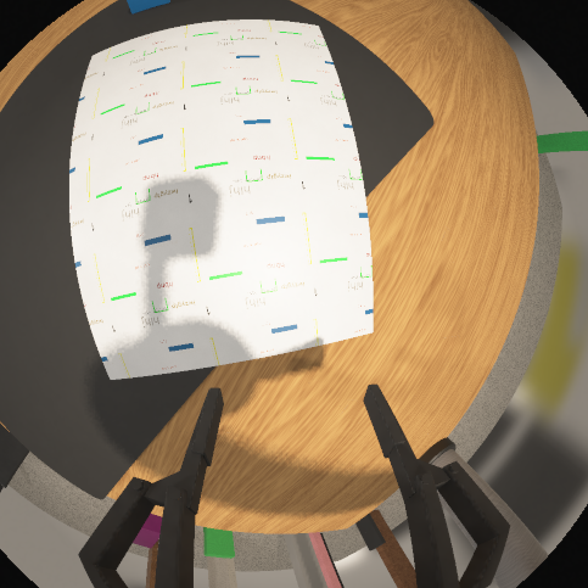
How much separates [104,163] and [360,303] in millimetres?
210

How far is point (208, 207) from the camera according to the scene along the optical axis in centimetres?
12.4

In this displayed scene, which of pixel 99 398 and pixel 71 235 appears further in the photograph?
pixel 99 398

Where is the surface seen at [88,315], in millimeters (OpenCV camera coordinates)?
(-143, 12, 112)

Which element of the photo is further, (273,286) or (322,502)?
(322,502)

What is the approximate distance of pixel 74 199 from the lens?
0.094 metres

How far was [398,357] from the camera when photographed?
18.9 cm

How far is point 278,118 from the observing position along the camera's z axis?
12.3cm

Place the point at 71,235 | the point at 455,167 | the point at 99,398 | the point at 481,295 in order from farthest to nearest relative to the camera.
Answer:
the point at 481,295, the point at 455,167, the point at 99,398, the point at 71,235

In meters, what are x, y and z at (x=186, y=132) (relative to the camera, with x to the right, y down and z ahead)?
(-0.066, -0.106, 0.110)

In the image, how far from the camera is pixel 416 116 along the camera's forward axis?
14.8 cm

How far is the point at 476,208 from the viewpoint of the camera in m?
0.189

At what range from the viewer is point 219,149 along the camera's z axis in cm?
11.8

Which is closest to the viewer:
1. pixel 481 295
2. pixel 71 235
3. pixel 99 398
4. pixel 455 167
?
pixel 71 235

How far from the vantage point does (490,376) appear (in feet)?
5.366

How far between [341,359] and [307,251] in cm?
8.8

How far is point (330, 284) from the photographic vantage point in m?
0.154

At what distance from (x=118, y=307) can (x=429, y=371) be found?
0.948ft

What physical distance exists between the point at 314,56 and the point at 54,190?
22.8 cm

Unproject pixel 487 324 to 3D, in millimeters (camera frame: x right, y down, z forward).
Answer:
(266, 35, 231)

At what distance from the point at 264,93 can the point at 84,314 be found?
0.201m

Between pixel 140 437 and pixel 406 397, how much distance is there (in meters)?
0.264

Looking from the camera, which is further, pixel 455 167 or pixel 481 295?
pixel 481 295
